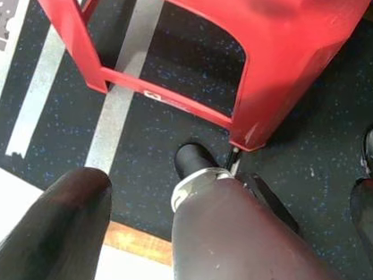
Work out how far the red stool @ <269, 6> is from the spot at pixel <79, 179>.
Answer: 0.172 metres.
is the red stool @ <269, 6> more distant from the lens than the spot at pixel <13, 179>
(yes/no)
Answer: No.
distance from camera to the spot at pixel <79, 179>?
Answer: 0.087 metres.
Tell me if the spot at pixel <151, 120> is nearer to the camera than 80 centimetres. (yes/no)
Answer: Yes.
